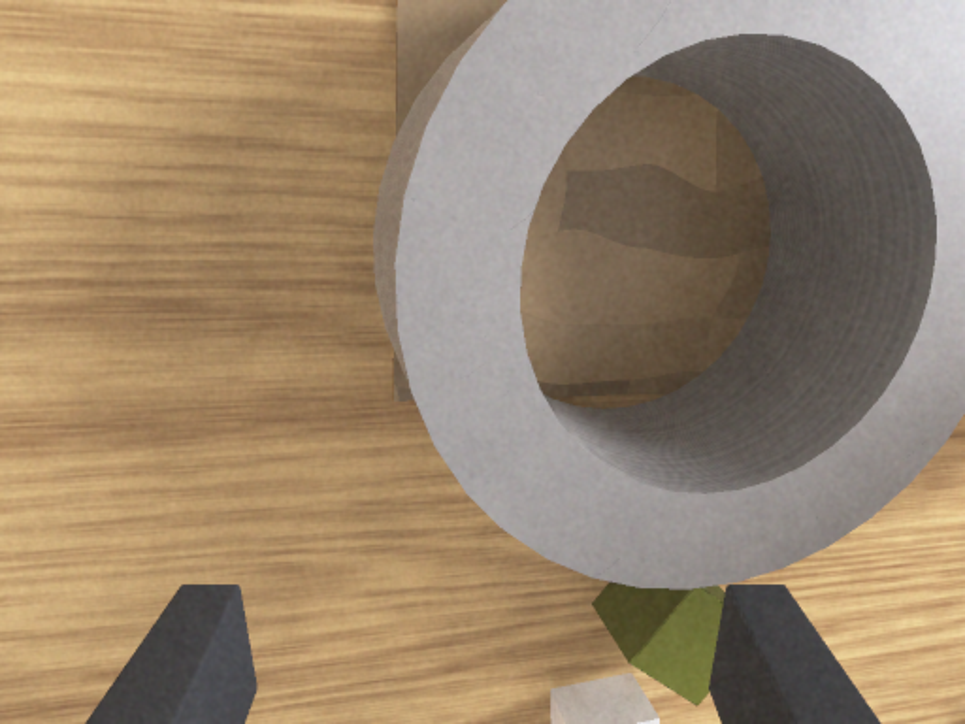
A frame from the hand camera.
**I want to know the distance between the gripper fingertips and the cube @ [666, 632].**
7.7 centimetres

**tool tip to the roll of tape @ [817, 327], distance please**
9.8 centimetres

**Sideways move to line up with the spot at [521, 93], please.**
0.5 centimetres right

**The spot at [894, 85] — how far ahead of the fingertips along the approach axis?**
4.3 centimetres

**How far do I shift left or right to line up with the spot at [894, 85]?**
6.6 centimetres right

